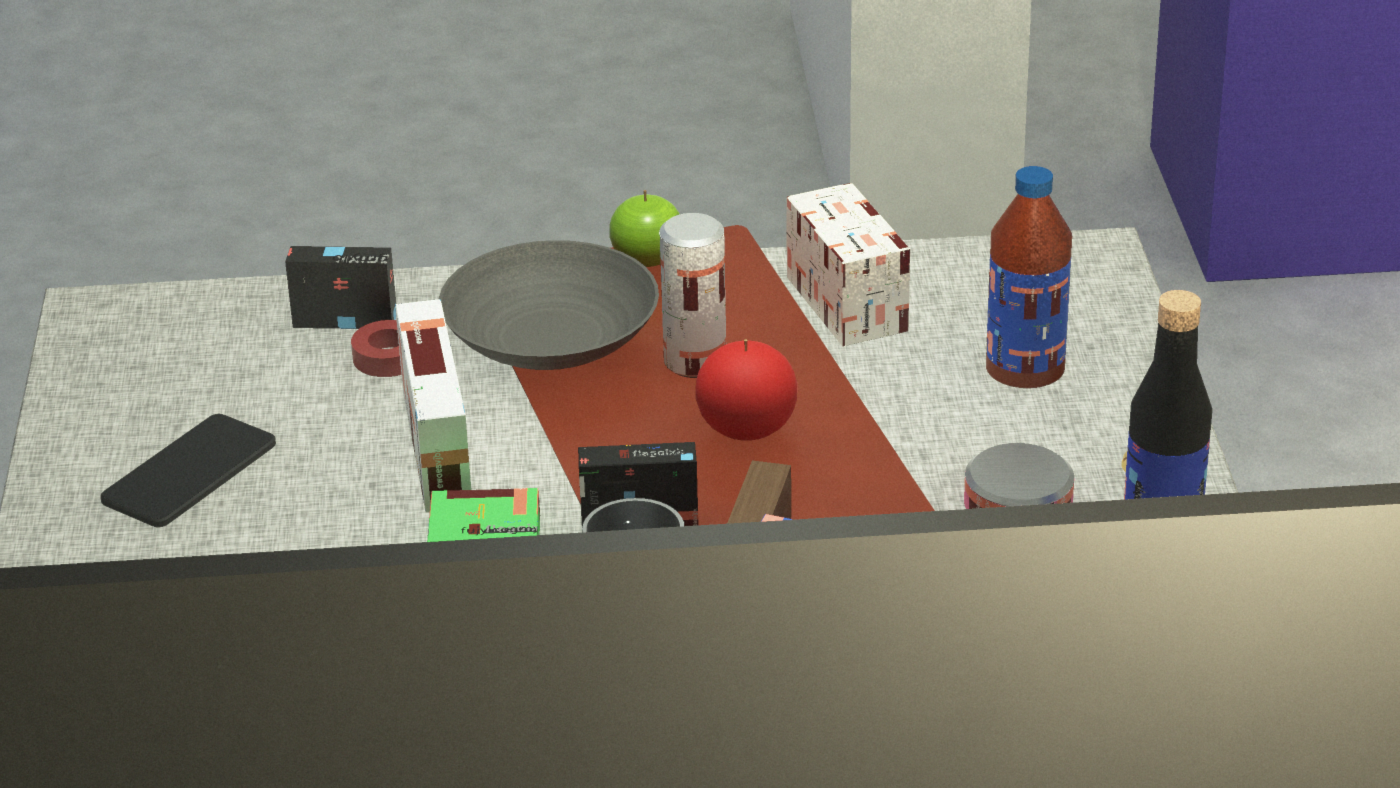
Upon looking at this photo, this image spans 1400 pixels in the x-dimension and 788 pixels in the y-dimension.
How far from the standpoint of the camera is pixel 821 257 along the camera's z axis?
253.6cm

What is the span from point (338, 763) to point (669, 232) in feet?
2.70

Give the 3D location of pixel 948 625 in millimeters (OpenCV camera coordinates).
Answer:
(141, 131, 1688)

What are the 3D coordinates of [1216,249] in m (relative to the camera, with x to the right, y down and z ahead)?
(0.730, -0.204, 4.203)

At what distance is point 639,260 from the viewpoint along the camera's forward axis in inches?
103.34

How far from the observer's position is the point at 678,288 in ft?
8.03

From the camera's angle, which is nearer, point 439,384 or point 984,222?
point 439,384

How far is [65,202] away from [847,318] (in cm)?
226.4

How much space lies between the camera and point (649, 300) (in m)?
2.54

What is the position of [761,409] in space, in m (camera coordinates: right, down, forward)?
(0.049, 0.012, 2.375)

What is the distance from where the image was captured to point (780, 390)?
2380 mm

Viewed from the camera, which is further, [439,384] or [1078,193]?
[1078,193]

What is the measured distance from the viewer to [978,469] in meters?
2.32

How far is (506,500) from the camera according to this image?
2311 millimetres

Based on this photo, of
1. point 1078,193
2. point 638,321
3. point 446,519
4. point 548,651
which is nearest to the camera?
point 548,651

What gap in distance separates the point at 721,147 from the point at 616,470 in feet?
7.75

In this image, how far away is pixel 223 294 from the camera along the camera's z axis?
103.48 inches

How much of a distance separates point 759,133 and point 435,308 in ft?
7.37

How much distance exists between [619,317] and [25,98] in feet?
8.12

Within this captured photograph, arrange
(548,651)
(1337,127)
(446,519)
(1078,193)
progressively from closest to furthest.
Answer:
(548,651) < (446,519) < (1337,127) < (1078,193)

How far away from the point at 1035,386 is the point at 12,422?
6.375 ft

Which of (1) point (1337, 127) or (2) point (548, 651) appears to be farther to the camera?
(1) point (1337, 127)

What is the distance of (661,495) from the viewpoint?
2293mm
